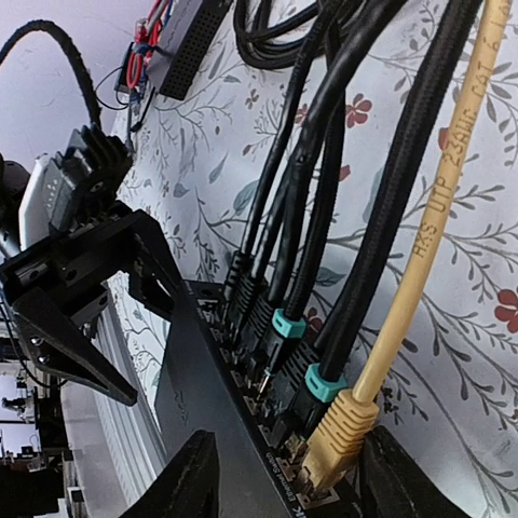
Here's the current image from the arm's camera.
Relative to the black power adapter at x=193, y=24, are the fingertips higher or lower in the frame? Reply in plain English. The fingertips are lower in the frame.
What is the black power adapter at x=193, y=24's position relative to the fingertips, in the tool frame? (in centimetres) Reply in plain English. For the tool tip to get to the black power adapter at x=193, y=24, move it 7.9 centimetres to the left, 15.6 centimetres up and 27.1 centimetres forward.
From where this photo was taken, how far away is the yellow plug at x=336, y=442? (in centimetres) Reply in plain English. The yellow plug at x=336, y=442 is at a depth of 8.3 centimetres.
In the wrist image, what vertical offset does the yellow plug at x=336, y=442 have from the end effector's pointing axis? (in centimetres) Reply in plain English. In the end effector frame, the vertical misalignment between the approach axis and the yellow plug at x=336, y=442 is 1.0 centimetres up.
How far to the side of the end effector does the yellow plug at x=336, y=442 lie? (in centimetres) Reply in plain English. The TCP must translate sideways to align with the yellow plug at x=336, y=442, by 1.2 centimetres to the right.
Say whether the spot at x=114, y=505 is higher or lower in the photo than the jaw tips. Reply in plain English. The spot at x=114, y=505 is lower in the photo.
